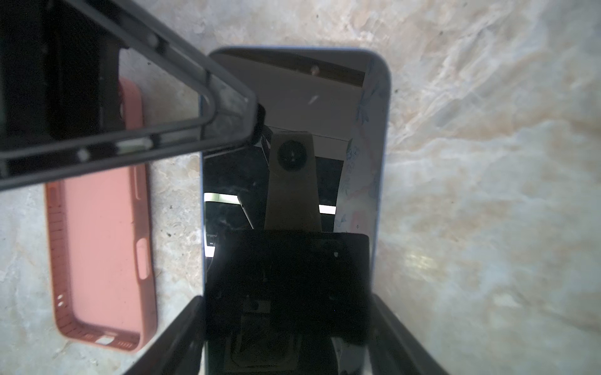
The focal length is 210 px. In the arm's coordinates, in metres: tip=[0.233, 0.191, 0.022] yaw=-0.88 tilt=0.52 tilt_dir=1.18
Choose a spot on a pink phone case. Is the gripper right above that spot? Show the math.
Pink phone case: at (97, 205)
Going straight down, the gripper lands at: (289, 293)
Gap right in the picture ≈ -0.126 m
Gap up in the picture ≈ 0.041 m
Picture right, in the arm's axes = (cos(yaw), sin(yaw)) = (cos(-0.88), sin(-0.88)) = (0.637, -0.771)
Picture up, in the arm's axes = (-sin(yaw), cos(yaw)) = (0.771, 0.637)
Move = gap right × picture right + gap up × picture up = -0.126 × (0.637, -0.771) + 0.041 × (0.771, 0.637) = (-0.049, 0.123) m
Goal = tip + move = (0.233, 0.191) + (-0.049, 0.123) = (0.184, 0.314) m
Distance to move = √((-0.049)² + 0.123²) = 0.132 m
Lined up (within 0.02 m)? 0.132 ≥ 0.02, so no
